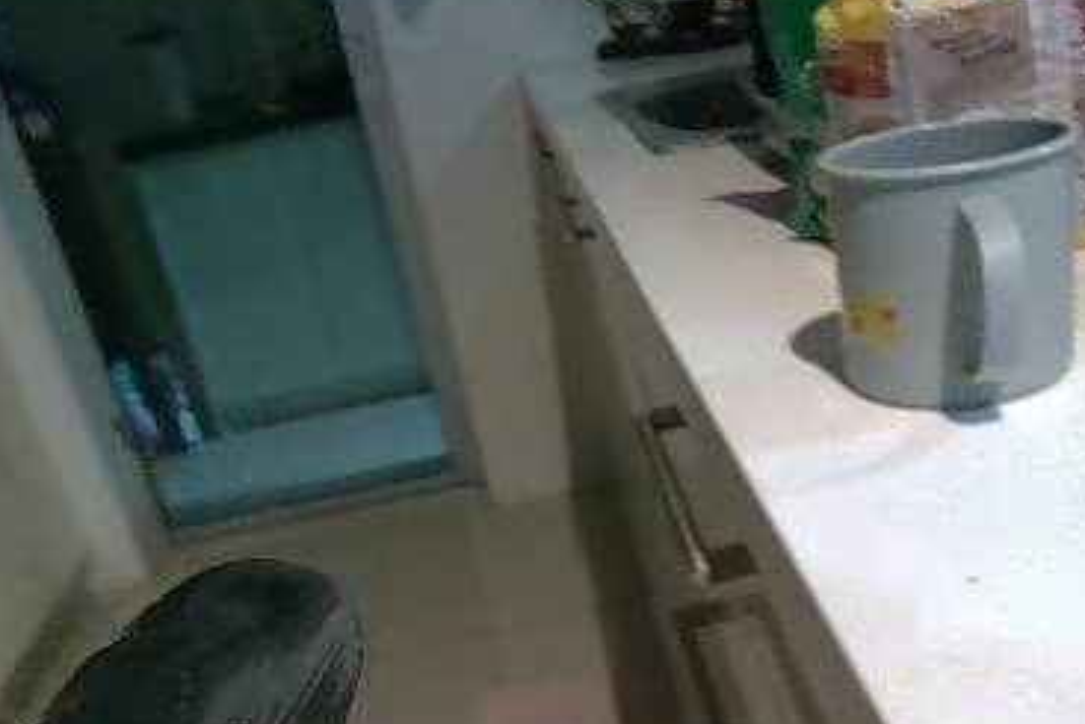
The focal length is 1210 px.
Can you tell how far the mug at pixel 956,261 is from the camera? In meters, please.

about 0.368 meters

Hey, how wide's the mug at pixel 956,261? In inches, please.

about 2.9 inches

